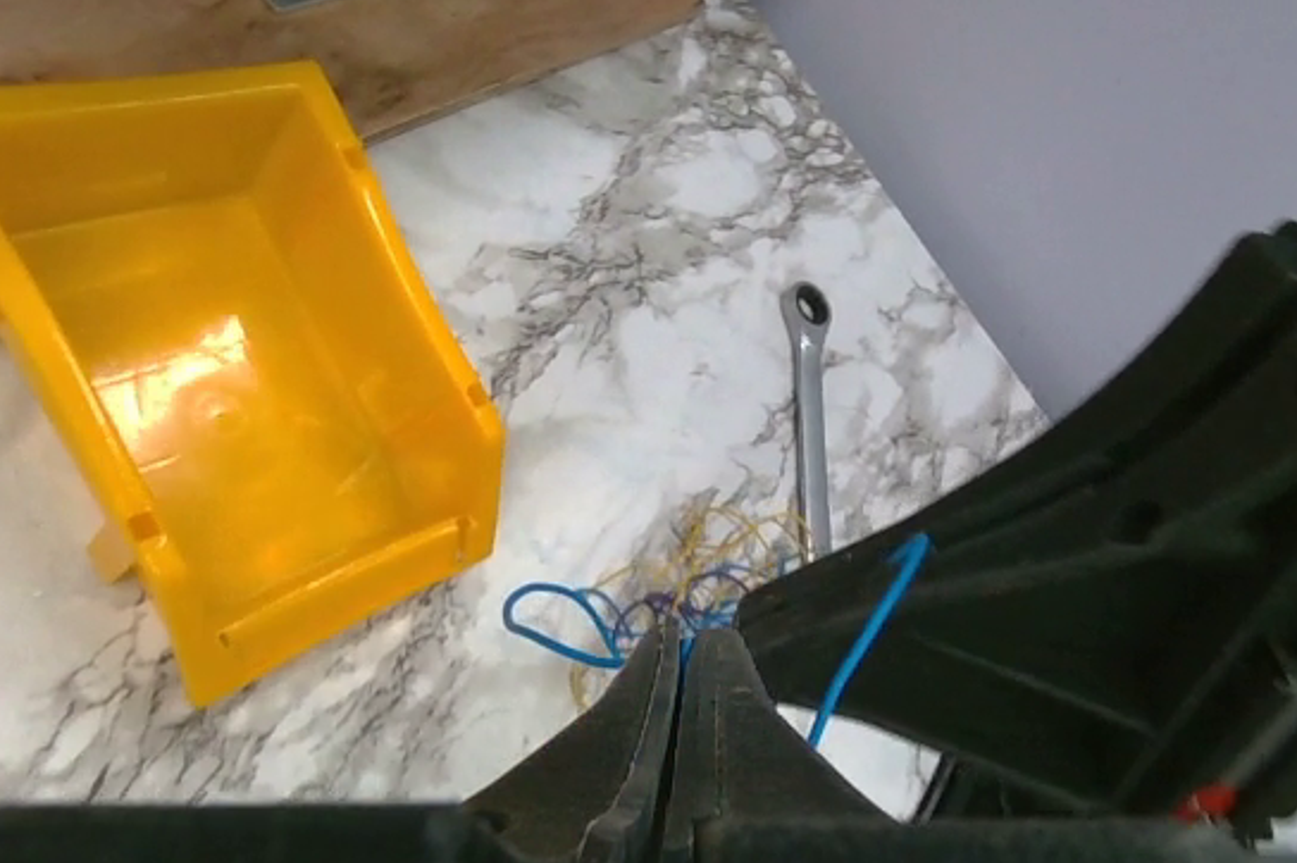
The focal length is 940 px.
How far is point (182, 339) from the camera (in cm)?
34.0
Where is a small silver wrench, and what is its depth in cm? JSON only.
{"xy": [807, 311], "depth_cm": 56.6}
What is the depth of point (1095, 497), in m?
0.16
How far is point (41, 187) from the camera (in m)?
0.29
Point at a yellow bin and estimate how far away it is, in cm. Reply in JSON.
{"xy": [191, 268], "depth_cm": 34.6}
